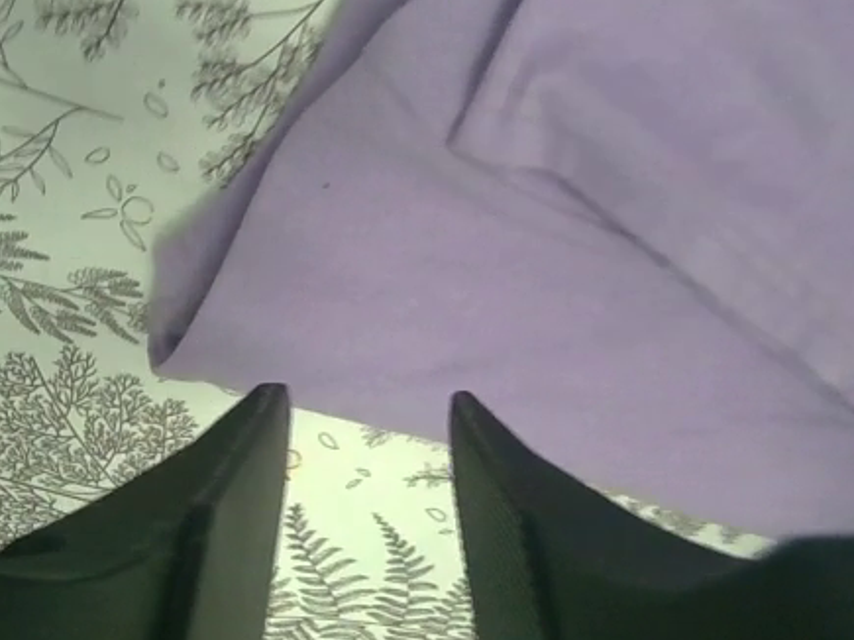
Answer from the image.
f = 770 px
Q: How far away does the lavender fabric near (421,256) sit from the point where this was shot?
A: ~9.1 in.
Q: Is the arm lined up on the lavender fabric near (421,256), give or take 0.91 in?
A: No.
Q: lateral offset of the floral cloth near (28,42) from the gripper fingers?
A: Left by 3.3 in.
